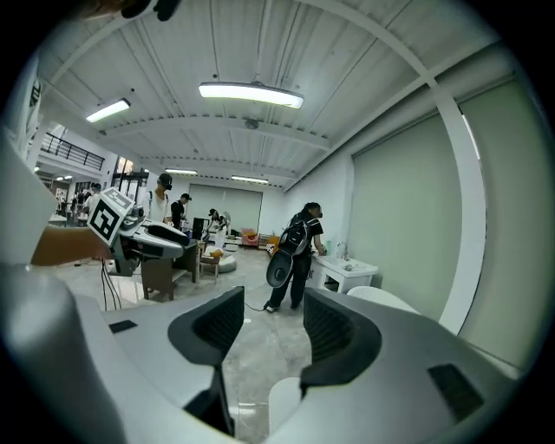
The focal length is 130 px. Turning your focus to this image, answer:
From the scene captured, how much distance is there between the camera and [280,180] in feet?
15.454

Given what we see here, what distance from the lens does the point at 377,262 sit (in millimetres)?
1399

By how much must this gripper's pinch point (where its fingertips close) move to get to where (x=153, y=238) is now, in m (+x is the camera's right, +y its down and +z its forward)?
(-0.238, -0.022, 0.102)

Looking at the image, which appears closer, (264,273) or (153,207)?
(153,207)

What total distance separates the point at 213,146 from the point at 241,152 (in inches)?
28.60

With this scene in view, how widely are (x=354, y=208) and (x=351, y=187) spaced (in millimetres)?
384

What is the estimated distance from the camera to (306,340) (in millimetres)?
1085

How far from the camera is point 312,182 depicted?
3342 millimetres

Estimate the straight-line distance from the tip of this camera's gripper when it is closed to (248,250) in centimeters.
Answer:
499.0

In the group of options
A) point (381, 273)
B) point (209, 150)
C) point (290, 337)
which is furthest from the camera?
point (209, 150)

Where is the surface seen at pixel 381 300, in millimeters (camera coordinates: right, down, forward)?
(995, 726, 926)

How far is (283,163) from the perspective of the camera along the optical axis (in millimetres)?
3613

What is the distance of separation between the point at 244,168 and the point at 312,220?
10.066 feet

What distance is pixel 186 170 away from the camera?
3.646m

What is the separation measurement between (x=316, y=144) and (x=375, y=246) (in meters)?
2.010

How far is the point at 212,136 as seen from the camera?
2445 millimetres

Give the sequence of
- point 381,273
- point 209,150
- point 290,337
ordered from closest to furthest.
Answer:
point 290,337
point 381,273
point 209,150

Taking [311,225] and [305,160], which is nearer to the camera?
[311,225]

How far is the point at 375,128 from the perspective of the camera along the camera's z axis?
1.394m

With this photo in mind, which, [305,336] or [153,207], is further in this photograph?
[153,207]

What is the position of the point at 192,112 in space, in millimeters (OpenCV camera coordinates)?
(-1435, -1940, 1649)

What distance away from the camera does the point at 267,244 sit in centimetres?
471.3

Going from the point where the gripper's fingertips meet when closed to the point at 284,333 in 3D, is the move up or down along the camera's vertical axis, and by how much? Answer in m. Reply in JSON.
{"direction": "down", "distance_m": 1.148}

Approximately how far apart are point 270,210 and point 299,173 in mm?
1834

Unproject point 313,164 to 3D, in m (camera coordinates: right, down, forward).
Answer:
(0.974, -1.505, 3.099)

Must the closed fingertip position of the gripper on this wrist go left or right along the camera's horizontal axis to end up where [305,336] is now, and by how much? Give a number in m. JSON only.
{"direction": "right", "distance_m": 0.339}

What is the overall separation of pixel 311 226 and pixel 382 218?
3.215 feet
